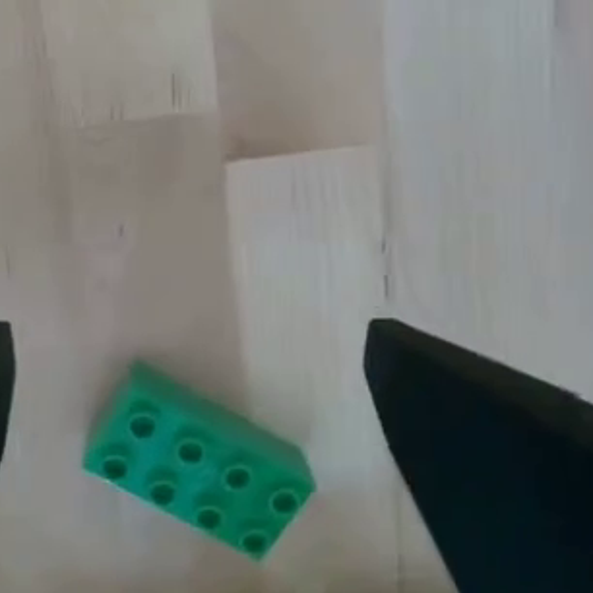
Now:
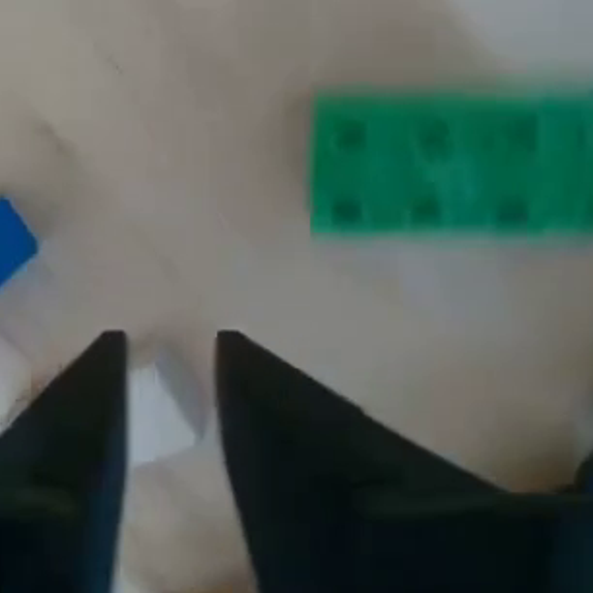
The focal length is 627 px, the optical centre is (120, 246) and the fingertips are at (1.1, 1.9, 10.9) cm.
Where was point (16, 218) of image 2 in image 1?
out of view
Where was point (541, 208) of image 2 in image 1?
[225, 525]
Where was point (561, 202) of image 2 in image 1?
[237, 527]
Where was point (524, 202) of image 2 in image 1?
[218, 516]
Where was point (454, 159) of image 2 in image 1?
[198, 464]
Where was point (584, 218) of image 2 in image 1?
[242, 544]
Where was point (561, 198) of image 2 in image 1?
[238, 525]
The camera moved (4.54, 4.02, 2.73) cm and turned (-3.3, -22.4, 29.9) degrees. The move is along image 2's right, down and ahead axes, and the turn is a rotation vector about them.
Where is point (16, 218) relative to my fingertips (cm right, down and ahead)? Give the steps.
Match in image 1: out of view, so can't triangulate
Depth by eye ≈ 18.2 cm
Right of the camera = (x - centre x) · depth / focal length = (16 - 120) · 18.2 / 627 = -3.0 cm
Down from the camera = (y - centre y) · depth / focal length = (218 - 246) · 18.2 / 627 = -0.8 cm
From the fingertips = (right, down, depth) - fingertips = (-3.0, -0.8, 18.2) - (1.1, 1.9, 10.9) = (-4.1, -2.7, 7.3) cm
If I closed now, would that point be between the fingertips? no
